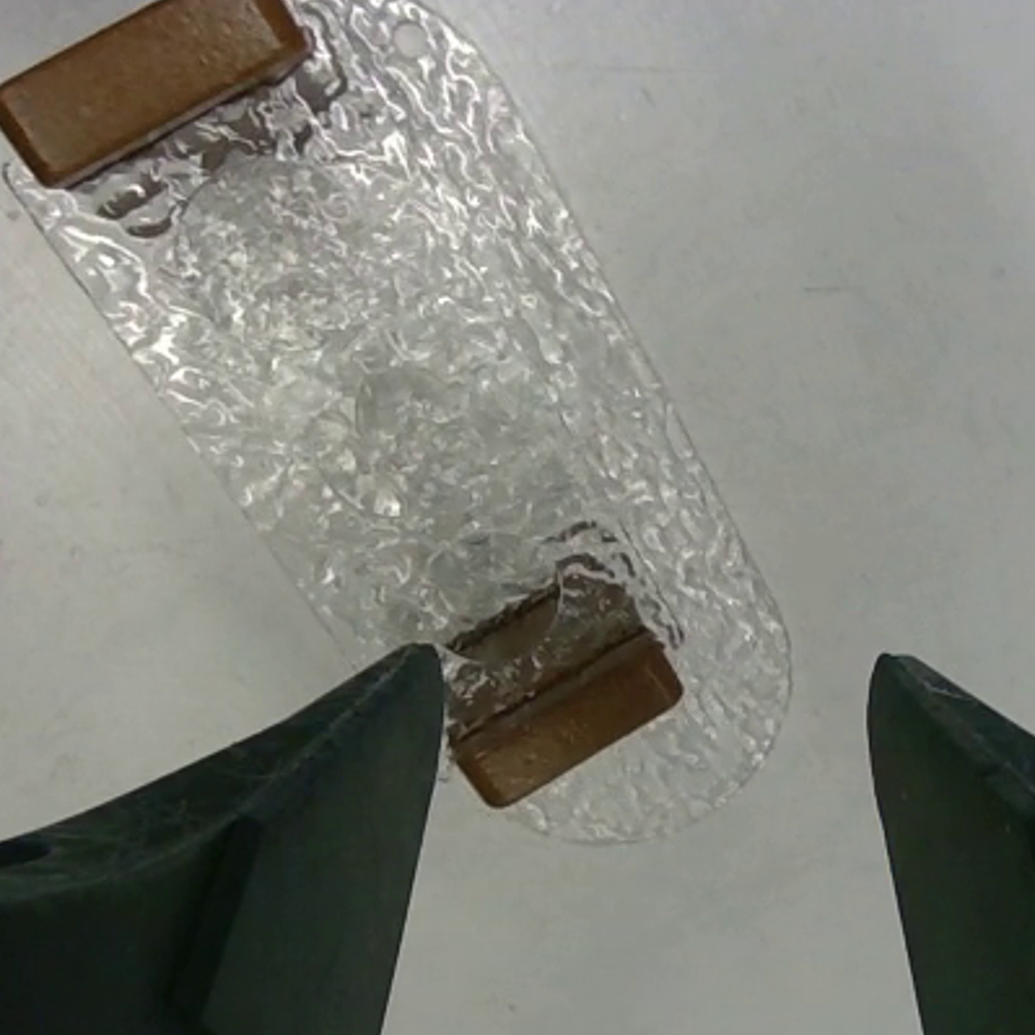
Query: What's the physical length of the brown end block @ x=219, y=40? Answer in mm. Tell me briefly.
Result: End to end, the brown end block @ x=219, y=40 spans about 59 mm.
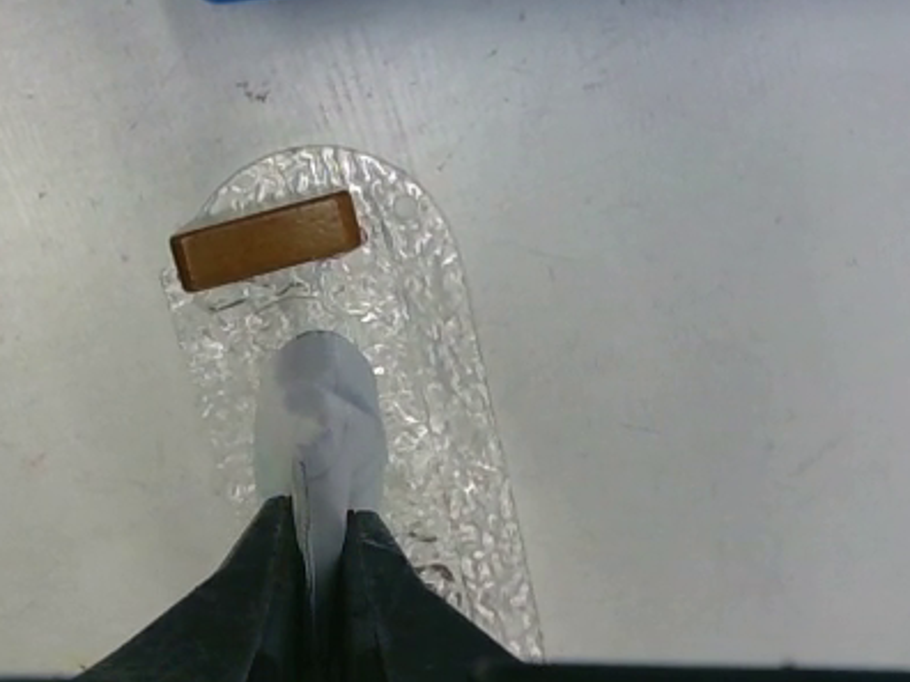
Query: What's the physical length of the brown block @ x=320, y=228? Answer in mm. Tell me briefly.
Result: End to end, the brown block @ x=320, y=228 spans about 58 mm.
